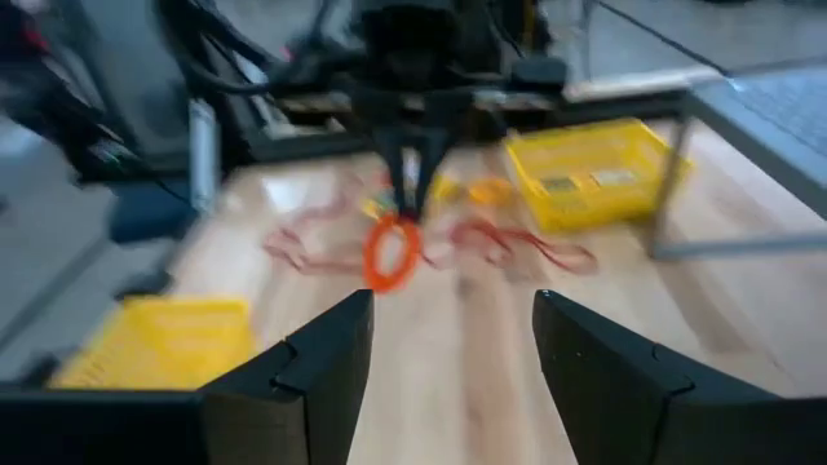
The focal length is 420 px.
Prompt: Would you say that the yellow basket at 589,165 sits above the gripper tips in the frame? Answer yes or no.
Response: Yes.

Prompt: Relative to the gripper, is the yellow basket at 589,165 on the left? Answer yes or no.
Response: No.

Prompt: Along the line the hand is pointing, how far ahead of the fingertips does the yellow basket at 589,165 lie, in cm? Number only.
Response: 39.1

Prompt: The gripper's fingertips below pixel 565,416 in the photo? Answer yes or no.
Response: No.

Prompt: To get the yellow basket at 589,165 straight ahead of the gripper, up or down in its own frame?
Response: down

